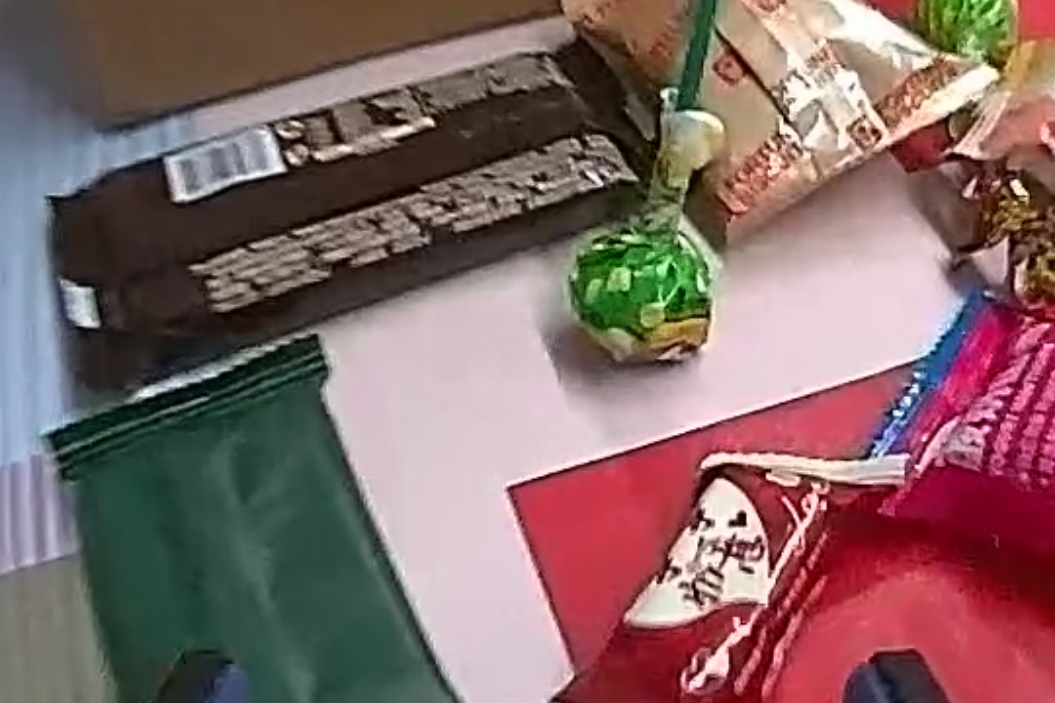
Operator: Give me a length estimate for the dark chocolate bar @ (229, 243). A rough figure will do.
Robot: 12 cm.
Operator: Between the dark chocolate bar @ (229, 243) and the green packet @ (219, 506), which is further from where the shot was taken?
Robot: The dark chocolate bar.
